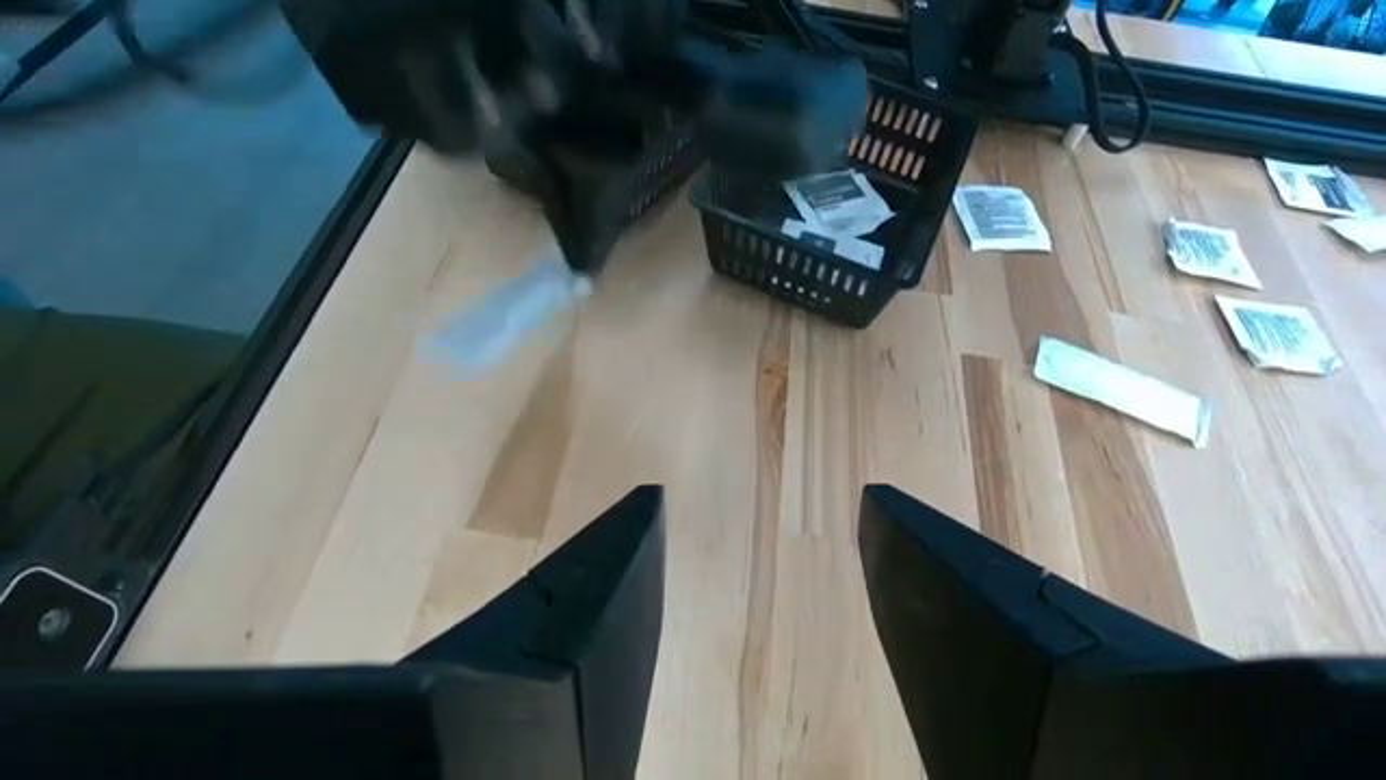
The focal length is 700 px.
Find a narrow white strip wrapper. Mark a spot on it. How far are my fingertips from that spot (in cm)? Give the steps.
Where the fingertips would meet: at (775, 509), depth ≈ 10.9 cm
Narrow white strip wrapper: at (1079, 371), depth ≈ 36.0 cm
Ahead = object depth − fingertip depth = 36.0 − 10.9 = 25.1 cm
Right of the fingertips ≈ 18.1 cm
Down from the fingertips ≈ -2.8 cm
Distance = √(ahead² + right² + down²) = √(25.1² + 18.1² + (-2.8)²) = 31.1 cm
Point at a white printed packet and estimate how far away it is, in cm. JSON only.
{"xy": [1283, 339], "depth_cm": 38.8}
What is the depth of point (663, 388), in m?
0.330
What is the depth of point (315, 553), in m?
0.269
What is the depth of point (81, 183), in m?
1.505
